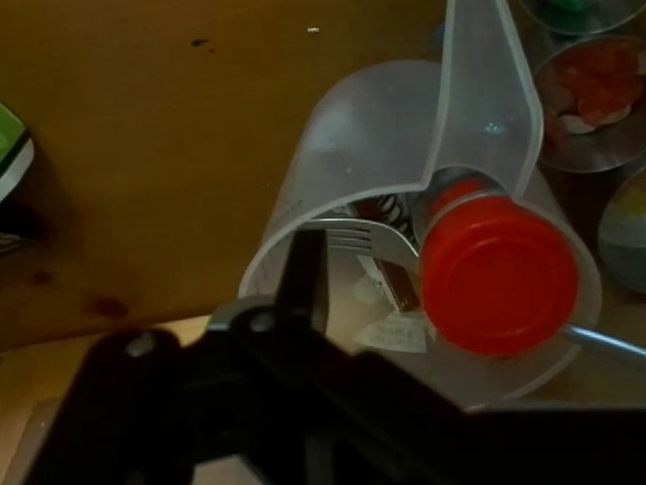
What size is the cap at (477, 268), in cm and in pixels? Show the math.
Real span ≈ 5.6 cm
Edge pixels: (425, 237), (565, 321)
Span in pixels = sqrt((565 - 425)^2 + (321 - 237)^2) = 163 px
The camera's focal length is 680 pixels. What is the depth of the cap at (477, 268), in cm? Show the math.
Distance from the camera = focal length * real span / span in pixels = 680 * 5.6 / 163 = 23.4 cm
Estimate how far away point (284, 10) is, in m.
0.32
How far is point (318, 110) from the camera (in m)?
0.33
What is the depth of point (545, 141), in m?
0.35
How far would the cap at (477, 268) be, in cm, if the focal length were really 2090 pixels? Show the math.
Distance from the camera = focal length * real span / span in pixels = 2090 * 5.6 / 163 = 71.8 cm
